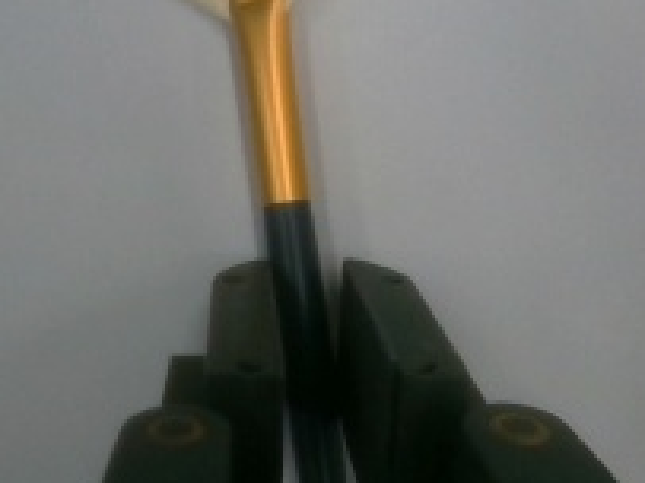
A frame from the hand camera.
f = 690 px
What depth does the camera see the point at <100, 303> at, in mm? Answer in a sentence.
Relative to the camera, the point at <100, 303> sits at a depth of 109 mm.

What's the range from the camera to the fan brush at pixel <278, 96>, in mm? Answer in a sentence.
In camera coordinates, the fan brush at pixel <278, 96> has a depth of 106 mm.

Work out how far the point at <163, 335> is from the fan brush at pixel <278, 96>. I need it in mm. Answer in a sentence.
The distance separating the point at <163, 335> and the fan brush at pixel <278, 96> is roughly 42 mm.

what's the real distance the point at <328, 211> to the point at <516, 39>
I need it in mm. Answer in a sentence.
Measured in 3D, the distance from the point at <328, 211> to the point at <516, 39> is 42 mm.

depth of the point at <290, 103>
I need it in mm. Answer in a sentence.
The point at <290, 103> lies at roughly 109 mm from the camera.

Please determine how far apart the point at <328, 319> and the point at <112, 367> are. I need it in mm. Answer in a sentence.
The estimated distance from the point at <112, 367> to the point at <328, 319> is 38 mm.

